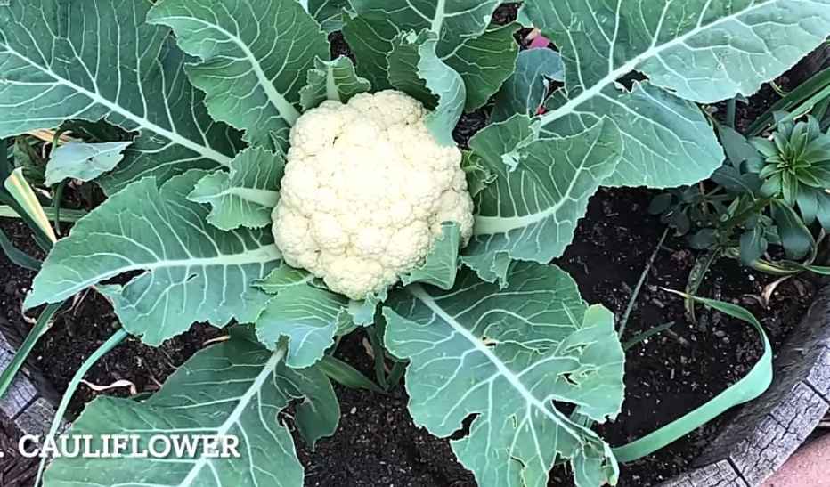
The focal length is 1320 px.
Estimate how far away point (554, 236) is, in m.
0.868
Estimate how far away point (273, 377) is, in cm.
96.2
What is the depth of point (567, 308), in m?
0.892
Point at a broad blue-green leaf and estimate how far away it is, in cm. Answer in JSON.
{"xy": [161, 262], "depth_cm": 89.3}
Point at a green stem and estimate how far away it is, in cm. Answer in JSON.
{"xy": [640, 284], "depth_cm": 112.6}
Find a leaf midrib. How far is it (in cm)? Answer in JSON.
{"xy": [172, 263], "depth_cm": 89.9}
